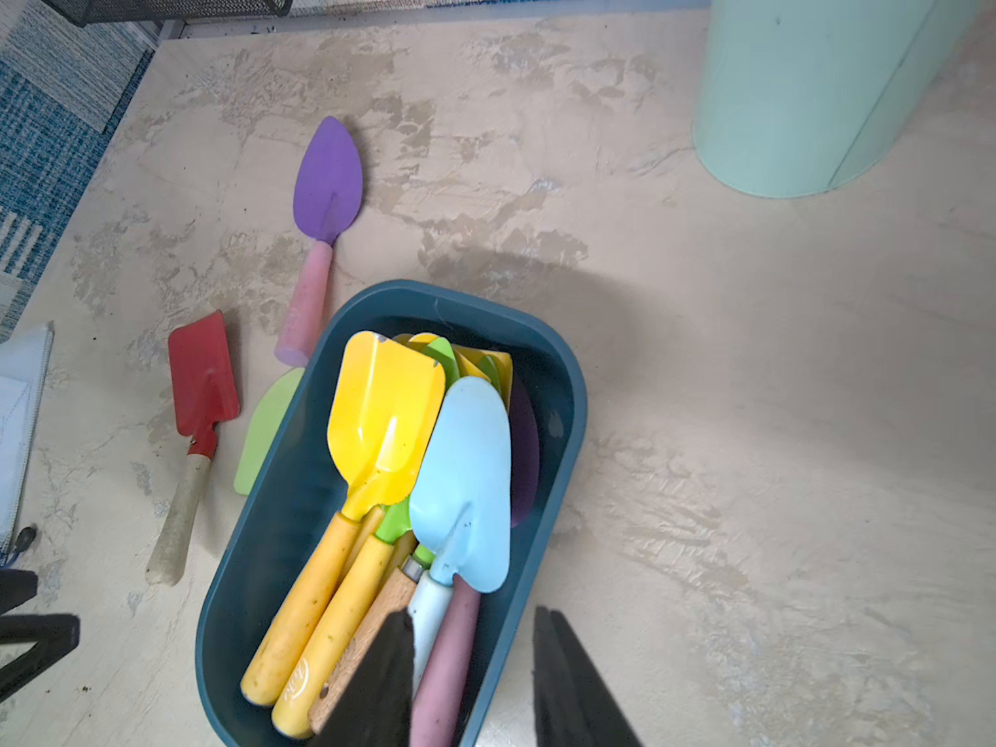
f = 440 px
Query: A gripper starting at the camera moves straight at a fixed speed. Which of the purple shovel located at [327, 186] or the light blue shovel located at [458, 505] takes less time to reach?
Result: the light blue shovel
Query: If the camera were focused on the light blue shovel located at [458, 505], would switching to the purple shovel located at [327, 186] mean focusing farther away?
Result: yes
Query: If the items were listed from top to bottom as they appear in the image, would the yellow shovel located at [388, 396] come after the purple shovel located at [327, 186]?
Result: yes
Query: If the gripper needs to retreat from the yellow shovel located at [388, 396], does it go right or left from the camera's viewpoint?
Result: right
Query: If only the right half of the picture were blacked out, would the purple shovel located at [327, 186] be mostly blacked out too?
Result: no
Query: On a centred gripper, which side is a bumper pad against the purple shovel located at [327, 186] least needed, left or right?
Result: right
